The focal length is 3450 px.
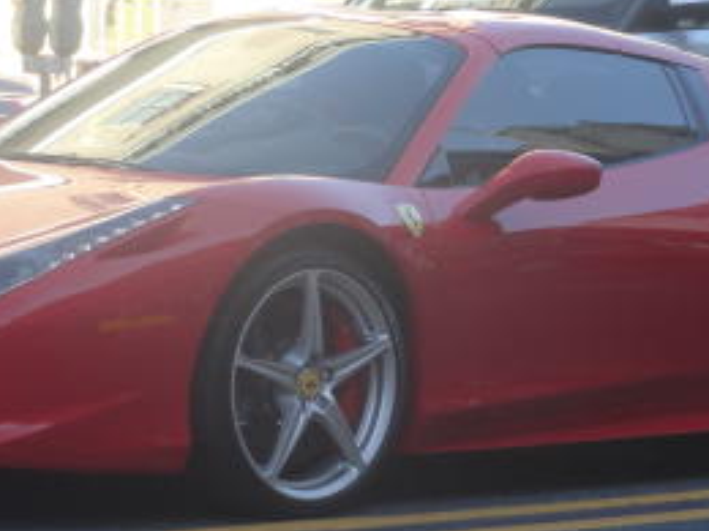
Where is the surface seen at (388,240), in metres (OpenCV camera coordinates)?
(0.08, -0.06, 8.21)

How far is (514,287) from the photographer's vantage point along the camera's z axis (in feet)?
28.0

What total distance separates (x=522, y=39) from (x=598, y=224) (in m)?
0.60

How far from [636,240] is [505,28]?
2.27ft

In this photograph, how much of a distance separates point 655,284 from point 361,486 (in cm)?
110

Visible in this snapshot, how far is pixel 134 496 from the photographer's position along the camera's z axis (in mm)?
8417

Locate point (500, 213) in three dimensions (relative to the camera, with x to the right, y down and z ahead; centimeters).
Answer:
(36, -13, 854)

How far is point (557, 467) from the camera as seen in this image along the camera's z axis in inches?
370

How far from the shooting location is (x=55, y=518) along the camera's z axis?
26.4 feet

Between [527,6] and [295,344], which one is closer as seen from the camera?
[295,344]

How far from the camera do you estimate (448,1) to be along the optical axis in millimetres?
13727

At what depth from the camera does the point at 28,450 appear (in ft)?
25.2

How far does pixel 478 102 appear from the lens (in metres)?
8.79

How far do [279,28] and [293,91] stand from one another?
1.66 feet

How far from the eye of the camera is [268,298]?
8.01 m

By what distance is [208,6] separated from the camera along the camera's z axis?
955 inches

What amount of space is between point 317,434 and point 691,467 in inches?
63.8

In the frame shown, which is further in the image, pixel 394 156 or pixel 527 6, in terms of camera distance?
pixel 527 6

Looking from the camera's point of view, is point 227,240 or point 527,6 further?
point 527,6

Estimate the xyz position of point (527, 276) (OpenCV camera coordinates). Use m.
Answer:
(0.43, 0.03, 8.57)

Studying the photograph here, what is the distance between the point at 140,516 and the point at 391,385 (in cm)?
68
